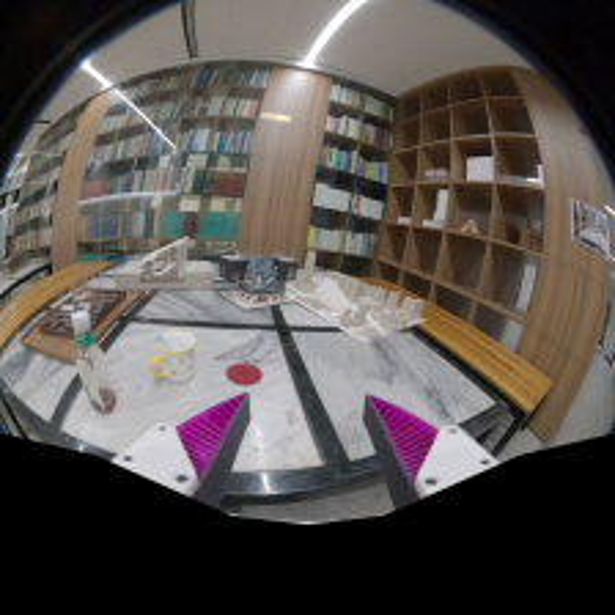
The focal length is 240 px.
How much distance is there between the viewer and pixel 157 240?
223.3 centimetres

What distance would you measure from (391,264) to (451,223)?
1037 mm

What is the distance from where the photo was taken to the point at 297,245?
8.550ft

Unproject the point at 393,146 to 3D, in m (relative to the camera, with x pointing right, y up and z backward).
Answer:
(1.102, 2.048, -2.422)

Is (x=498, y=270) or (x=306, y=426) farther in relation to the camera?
(x=498, y=270)

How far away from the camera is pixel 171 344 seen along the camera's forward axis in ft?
1.620

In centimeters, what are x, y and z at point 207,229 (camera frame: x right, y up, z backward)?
(-108.1, 83.2, -232.8)

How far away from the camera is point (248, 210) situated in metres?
2.342

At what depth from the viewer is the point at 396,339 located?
90.3 cm

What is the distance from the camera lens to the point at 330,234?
105.82 inches

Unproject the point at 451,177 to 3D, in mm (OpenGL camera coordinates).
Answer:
(1297, 1170, -1632)

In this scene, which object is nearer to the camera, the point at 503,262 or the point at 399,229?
the point at 503,262

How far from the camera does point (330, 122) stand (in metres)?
2.161

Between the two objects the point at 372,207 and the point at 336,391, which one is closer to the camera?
the point at 336,391

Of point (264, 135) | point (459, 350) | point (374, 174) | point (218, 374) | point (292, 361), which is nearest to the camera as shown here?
point (218, 374)

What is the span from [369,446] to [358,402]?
0.135m

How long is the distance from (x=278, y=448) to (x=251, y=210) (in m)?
2.416

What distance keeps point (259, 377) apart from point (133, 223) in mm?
2604

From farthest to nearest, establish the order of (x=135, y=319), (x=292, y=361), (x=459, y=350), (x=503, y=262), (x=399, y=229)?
1. (x=399, y=229)
2. (x=503, y=262)
3. (x=459, y=350)
4. (x=135, y=319)
5. (x=292, y=361)

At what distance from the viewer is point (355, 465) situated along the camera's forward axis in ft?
1.141

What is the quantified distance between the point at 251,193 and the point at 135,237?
1414mm

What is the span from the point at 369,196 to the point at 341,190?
0.545 m

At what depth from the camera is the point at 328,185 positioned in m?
2.478
